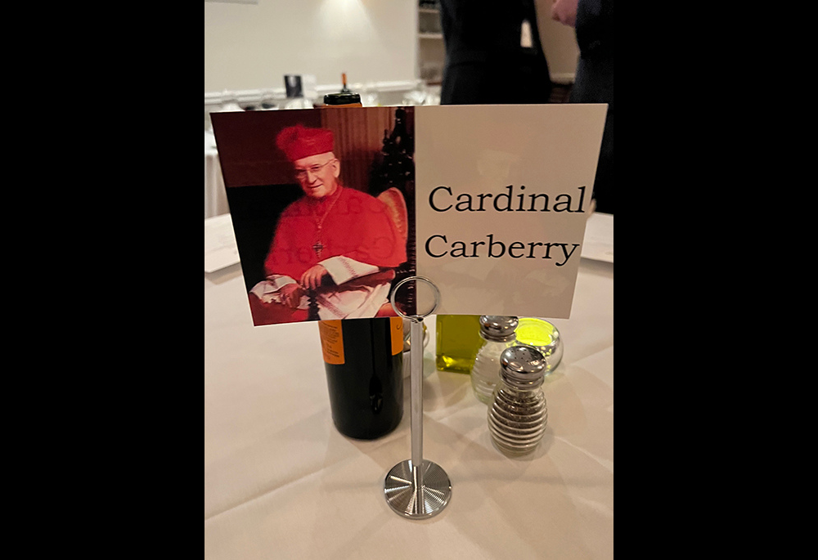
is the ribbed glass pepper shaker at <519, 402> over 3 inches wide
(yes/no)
no

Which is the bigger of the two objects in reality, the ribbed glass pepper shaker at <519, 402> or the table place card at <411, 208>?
For the ribbed glass pepper shaker at <519, 402> versus the table place card at <411, 208>, the larger object is the table place card.

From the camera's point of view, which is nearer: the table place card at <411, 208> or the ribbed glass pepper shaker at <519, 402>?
In this photo, of the table place card at <411, 208> and the ribbed glass pepper shaker at <519, 402>, the one closer to the camera is the table place card.

